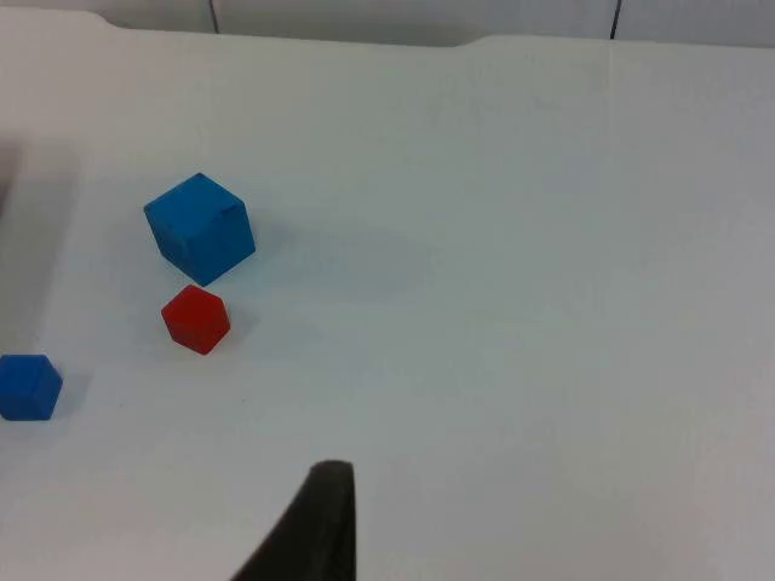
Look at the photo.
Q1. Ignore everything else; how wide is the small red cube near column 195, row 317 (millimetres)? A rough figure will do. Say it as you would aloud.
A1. forty-one millimetres

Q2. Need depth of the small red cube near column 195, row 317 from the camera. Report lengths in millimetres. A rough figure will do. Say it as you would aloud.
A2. four hundred sixty-seven millimetres

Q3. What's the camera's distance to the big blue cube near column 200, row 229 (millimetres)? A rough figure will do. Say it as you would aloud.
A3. four hundred eighty-nine millimetres

